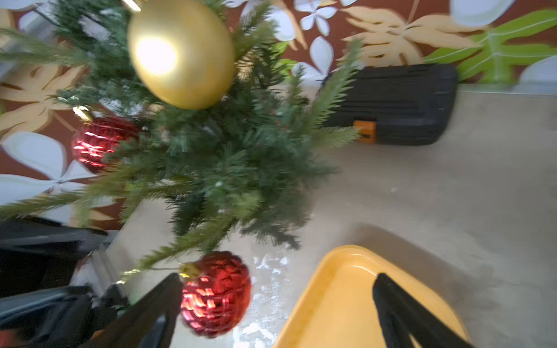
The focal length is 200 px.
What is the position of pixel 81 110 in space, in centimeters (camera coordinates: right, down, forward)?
(-17.2, -5.1, 17.0)

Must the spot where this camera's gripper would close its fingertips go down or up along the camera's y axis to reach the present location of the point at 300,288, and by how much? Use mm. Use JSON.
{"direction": "down", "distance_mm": 135}

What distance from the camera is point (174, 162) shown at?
158 millimetres

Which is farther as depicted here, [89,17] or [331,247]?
[331,247]

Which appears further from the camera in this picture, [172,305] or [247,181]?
[247,181]

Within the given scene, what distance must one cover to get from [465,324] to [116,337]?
35.7 cm

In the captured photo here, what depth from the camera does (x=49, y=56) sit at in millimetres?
176

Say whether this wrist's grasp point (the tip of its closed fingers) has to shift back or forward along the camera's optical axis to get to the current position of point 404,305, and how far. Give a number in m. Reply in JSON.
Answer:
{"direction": "back", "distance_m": 0.023}

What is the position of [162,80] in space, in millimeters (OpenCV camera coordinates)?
(-62, -47, 106)

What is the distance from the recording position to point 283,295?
34.6cm

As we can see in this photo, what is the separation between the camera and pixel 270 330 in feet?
1.078

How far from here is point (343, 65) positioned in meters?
0.177

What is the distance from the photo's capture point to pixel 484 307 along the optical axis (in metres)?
0.240

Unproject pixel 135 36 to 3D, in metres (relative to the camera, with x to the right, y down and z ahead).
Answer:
(-0.075, -0.067, 0.102)

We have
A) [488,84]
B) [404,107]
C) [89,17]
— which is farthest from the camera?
[488,84]

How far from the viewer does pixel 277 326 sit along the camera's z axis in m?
0.327

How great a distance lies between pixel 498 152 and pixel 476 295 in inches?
8.18

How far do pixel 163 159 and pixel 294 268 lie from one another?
0.294 meters

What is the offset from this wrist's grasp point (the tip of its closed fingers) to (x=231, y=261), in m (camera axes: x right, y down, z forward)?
(-0.038, 0.015, 0.061)

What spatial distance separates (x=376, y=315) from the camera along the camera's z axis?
276mm

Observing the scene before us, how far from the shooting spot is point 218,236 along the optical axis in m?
0.194

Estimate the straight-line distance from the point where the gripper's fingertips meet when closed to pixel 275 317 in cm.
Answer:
29.9

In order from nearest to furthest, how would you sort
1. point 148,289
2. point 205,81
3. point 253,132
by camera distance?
point 205,81 < point 253,132 < point 148,289

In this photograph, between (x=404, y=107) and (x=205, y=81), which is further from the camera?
(x=404, y=107)

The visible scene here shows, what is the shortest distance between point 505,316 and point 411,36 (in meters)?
0.439

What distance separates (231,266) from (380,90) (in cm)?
38.5

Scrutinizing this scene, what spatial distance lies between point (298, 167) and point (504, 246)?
0.302 meters
